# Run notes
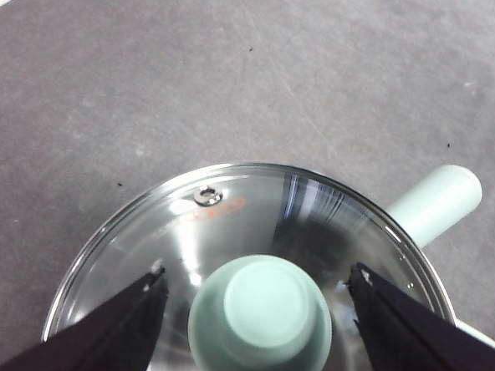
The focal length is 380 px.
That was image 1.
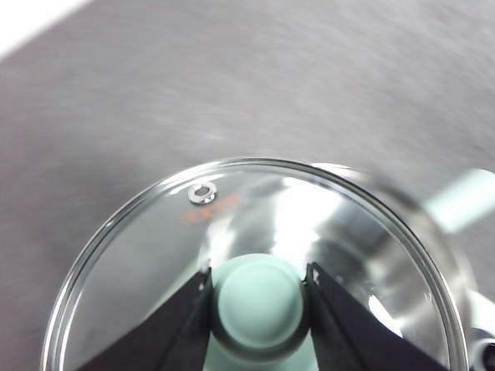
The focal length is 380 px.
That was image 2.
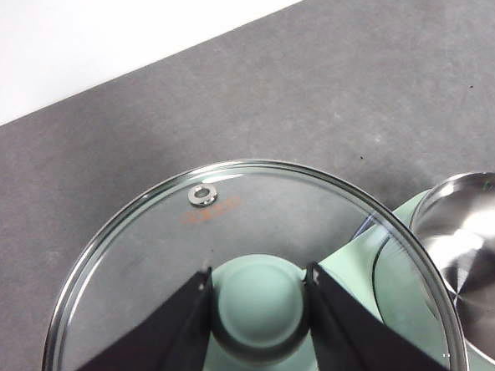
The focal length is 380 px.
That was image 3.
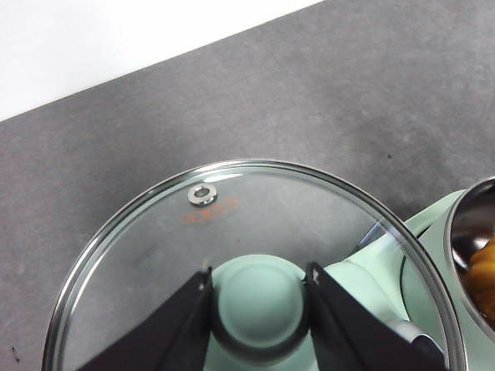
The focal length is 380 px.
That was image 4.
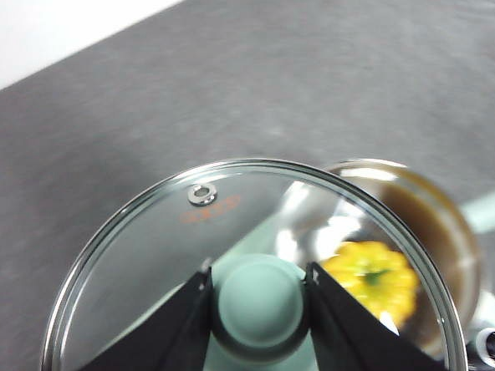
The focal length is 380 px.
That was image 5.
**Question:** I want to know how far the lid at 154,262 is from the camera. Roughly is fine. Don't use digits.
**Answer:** one hundred sixty-seven millimetres

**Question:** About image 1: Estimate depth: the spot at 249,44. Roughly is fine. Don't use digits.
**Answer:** four hundred fifty-four millimetres

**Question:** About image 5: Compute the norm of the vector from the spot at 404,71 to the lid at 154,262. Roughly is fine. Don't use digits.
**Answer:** five hundred twenty-three millimetres

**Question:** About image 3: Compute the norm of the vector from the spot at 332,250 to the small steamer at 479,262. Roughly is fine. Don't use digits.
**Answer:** one hundred thirty-seven millimetres

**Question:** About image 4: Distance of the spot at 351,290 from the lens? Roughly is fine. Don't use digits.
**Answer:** three hundred millimetres

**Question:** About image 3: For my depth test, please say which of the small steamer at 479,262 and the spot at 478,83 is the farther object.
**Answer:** the spot at 478,83

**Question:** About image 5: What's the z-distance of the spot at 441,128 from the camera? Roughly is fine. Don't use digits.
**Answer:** five hundred fourteen millimetres

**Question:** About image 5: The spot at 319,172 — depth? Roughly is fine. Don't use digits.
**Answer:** one hundred eighty-one millimetres

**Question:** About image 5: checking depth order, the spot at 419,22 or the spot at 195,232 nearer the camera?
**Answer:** the spot at 195,232

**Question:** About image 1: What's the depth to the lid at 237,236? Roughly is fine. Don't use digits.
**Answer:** one hundred eighty-five millimetres

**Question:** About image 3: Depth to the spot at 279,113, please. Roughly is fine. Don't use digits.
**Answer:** five hundred twelve millimetres

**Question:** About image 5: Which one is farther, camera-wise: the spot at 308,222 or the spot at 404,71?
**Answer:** the spot at 404,71

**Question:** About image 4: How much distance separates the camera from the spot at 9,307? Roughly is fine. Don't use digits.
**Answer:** three hundred seventy-three millimetres

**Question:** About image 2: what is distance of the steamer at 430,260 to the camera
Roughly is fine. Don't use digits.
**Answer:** one hundred fifty-six millimetres

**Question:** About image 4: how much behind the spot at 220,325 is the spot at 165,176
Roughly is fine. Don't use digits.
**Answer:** three hundred forty-six millimetres

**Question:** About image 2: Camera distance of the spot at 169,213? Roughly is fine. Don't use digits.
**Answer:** one hundred seventy-two millimetres

